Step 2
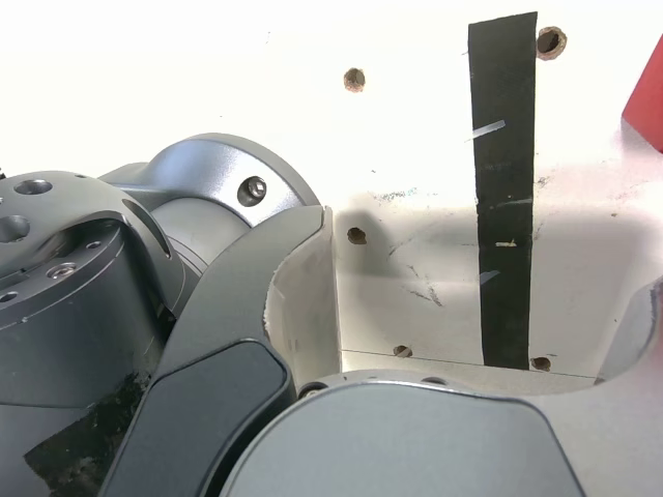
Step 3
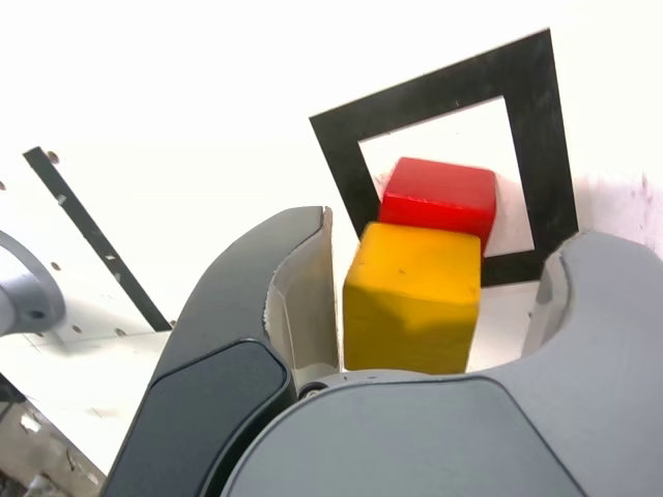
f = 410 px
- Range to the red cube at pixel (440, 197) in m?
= 0.147
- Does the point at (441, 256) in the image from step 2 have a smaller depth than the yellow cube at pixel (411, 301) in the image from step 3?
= No.
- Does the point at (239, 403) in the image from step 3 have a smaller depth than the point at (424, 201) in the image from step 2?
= Yes.
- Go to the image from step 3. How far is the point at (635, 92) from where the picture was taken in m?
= 0.141
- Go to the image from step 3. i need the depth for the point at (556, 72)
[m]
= 0.145
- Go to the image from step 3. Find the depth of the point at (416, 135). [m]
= 0.171
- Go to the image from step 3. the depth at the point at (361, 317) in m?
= 0.125
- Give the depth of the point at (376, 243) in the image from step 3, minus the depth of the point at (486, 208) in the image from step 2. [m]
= -0.021
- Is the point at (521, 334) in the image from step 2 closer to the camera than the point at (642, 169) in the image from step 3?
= No.
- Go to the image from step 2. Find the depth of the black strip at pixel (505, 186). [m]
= 0.152
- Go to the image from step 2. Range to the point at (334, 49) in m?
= 0.149
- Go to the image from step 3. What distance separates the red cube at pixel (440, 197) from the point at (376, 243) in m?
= 0.031
